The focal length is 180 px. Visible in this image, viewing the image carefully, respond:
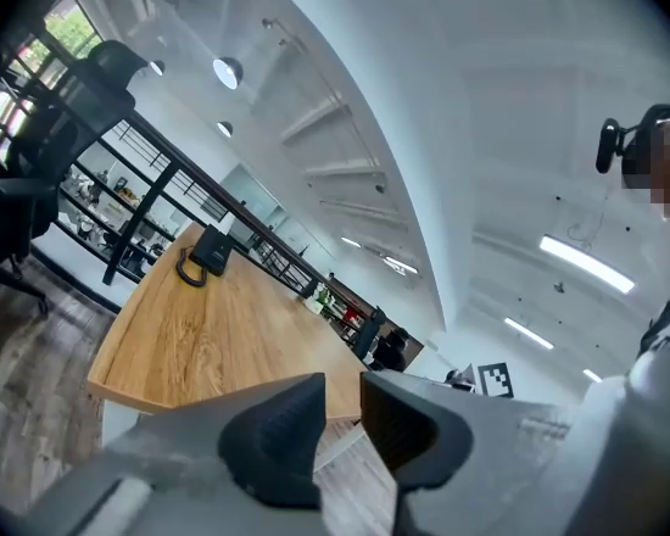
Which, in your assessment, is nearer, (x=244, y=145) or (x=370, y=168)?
(x=370, y=168)

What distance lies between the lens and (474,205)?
252.9 centimetres

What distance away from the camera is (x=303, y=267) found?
1408 mm

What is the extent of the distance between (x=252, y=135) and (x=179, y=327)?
618.6 cm

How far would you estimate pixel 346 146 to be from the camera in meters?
3.703

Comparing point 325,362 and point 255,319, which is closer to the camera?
point 255,319

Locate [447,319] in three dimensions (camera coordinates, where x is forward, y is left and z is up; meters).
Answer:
(3.847, -2.675, -1.201)

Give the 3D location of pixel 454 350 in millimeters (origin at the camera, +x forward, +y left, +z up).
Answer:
(3903, -3054, -2053)

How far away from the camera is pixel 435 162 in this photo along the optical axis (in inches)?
68.34

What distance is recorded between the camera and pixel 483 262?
3124 mm

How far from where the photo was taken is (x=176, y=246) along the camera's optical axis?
45.1cm

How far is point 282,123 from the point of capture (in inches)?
167.13

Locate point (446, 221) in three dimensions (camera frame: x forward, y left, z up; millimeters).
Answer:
(2249, -1507, 654)

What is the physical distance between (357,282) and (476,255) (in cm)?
375.3

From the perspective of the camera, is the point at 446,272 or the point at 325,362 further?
the point at 446,272

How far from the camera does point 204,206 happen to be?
4734mm

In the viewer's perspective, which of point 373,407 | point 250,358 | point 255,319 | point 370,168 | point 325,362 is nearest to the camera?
point 373,407

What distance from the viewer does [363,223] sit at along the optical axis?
5.552 m

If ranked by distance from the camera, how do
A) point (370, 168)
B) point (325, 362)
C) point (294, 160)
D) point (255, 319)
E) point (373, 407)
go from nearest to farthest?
point (373, 407), point (255, 319), point (325, 362), point (370, 168), point (294, 160)

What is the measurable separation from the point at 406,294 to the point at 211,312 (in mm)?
5655

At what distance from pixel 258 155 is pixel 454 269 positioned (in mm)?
5940

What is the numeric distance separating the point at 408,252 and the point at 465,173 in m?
3.033

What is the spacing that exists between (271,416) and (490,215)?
139.54 inches
